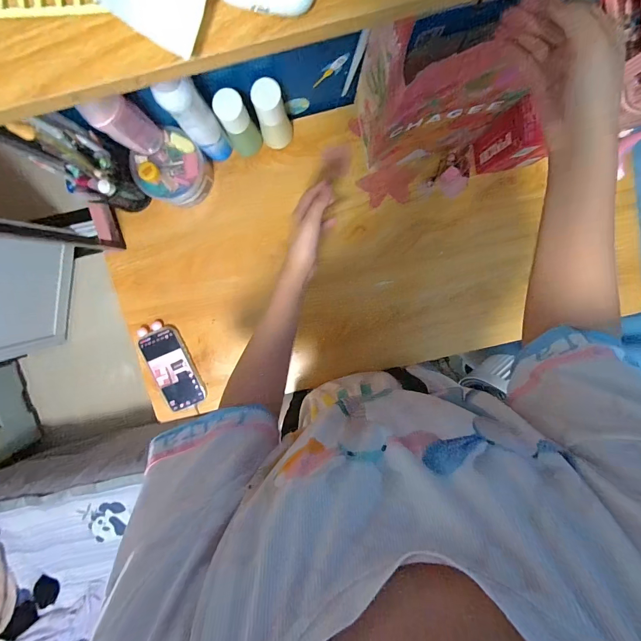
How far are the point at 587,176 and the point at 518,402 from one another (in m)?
0.21

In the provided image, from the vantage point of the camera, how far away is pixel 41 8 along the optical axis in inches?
7.05

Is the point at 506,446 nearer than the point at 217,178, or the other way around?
the point at 506,446

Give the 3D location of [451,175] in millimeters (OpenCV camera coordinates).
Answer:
(242, -267, 610)

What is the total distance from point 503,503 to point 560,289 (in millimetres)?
235

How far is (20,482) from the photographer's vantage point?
1234mm

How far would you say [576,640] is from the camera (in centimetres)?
13.7

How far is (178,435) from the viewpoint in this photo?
1.194 feet

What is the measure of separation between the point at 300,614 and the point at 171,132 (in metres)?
0.67

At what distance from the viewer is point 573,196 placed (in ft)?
0.98

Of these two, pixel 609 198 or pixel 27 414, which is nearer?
pixel 609 198

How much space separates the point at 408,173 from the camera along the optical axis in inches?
24.57

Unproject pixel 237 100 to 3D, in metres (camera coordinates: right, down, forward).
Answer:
(-0.124, -0.329, 0.495)

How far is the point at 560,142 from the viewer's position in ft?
0.97

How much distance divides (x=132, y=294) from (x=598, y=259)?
0.73 metres

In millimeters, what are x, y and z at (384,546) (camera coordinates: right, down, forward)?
(36, 129, 188)

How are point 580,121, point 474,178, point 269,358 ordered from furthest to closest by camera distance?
point 474,178 → point 269,358 → point 580,121

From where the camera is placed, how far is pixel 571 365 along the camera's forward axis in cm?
29.4

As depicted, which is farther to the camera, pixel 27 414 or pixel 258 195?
pixel 27 414

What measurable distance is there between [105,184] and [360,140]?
445 mm

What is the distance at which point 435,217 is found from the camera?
642 mm

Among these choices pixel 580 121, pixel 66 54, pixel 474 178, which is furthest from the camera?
pixel 474 178

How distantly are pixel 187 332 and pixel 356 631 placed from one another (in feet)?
2.01
